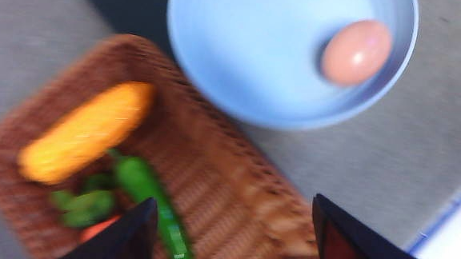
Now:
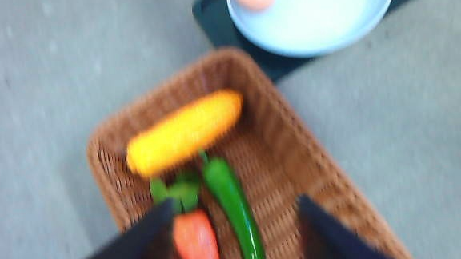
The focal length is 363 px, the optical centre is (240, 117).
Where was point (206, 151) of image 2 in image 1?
[116, 147]
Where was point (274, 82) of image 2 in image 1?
hidden
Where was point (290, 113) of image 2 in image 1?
[200, 98]
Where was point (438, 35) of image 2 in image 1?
hidden
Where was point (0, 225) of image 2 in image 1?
out of view
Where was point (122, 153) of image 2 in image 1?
[18, 164]
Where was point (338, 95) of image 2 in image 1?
hidden
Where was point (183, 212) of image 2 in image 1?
[98, 220]
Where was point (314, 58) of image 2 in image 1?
hidden
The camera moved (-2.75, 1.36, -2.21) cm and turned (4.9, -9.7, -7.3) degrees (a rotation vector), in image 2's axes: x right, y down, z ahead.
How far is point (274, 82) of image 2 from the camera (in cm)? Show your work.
Match in image 1: hidden, so can't triangulate
Depth by eye ≈ 44.0 cm
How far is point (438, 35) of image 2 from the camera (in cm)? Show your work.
Match in image 1: hidden, so can't triangulate
Depth by eye ≈ 43.4 cm
